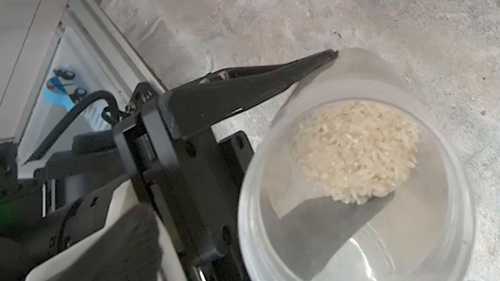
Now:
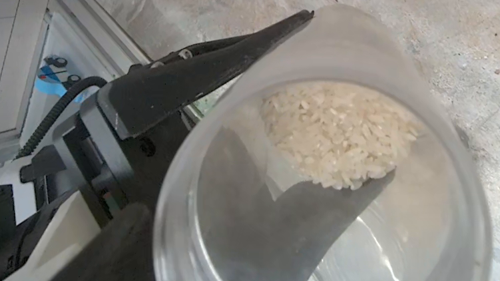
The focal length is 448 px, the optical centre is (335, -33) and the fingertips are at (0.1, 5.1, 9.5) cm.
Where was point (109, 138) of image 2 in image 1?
[164, 137]
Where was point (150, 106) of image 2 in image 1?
[200, 114]
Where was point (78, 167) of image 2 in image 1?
[132, 159]
